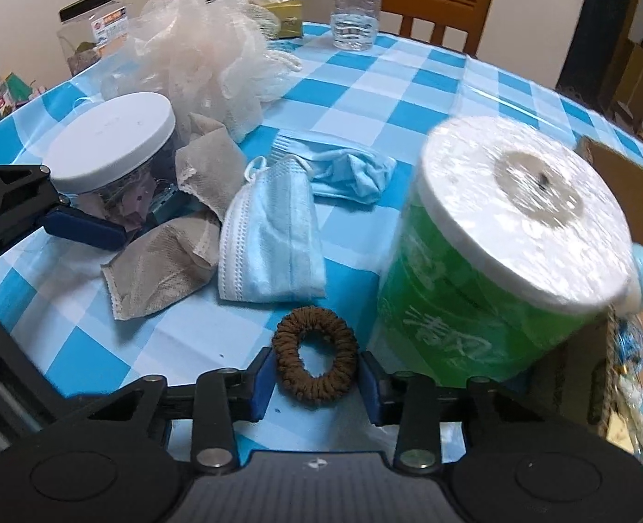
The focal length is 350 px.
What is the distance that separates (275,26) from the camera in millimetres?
252

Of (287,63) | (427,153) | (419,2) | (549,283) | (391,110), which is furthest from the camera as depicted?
(419,2)

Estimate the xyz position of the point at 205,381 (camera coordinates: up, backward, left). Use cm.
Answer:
(-3.6, -9.6, 3.5)

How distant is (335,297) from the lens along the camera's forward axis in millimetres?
190

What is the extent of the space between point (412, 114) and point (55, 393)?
1.132ft

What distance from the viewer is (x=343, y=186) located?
8.99 inches

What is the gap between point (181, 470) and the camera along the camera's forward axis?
53mm

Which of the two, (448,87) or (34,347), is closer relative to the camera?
(34,347)

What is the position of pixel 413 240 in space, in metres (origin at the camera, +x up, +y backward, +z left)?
(0.008, -0.122, -0.033)

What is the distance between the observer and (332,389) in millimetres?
148

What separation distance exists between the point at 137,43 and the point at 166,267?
0.179 metres

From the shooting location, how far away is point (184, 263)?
0.597ft

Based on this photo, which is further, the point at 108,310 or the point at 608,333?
the point at 108,310

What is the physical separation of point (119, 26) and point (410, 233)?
0.537 meters

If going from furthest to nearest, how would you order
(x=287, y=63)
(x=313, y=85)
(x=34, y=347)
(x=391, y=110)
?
1. (x=313, y=85)
2. (x=391, y=110)
3. (x=287, y=63)
4. (x=34, y=347)

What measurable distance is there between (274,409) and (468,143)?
5.71 inches

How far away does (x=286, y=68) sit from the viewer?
0.277 meters

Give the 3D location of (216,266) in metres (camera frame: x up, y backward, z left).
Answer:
(-0.002, -0.187, 0.058)

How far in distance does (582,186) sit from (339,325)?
0.130m

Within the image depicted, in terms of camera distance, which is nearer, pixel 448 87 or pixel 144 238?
pixel 144 238

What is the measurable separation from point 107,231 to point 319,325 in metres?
0.131

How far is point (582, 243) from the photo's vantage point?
93 millimetres

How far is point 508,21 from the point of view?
4.227 ft
